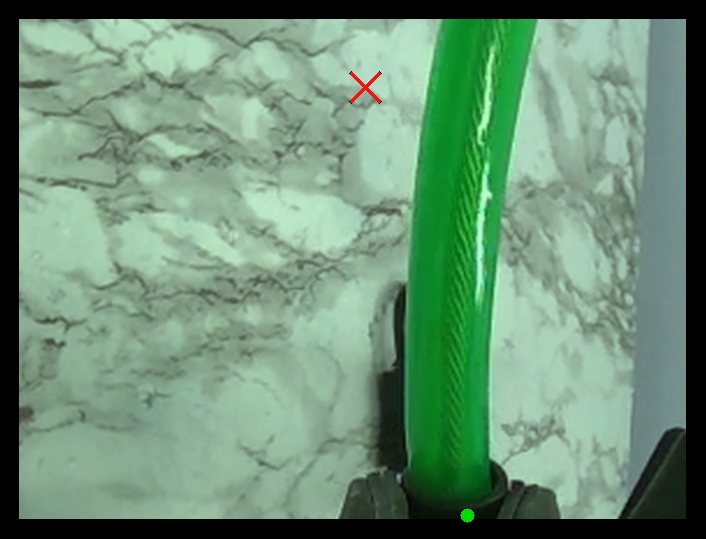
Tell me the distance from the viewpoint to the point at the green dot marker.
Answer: 12.5cm.
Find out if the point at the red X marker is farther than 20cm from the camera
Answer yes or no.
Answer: Yes.
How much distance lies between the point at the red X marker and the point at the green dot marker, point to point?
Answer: 32.0cm.
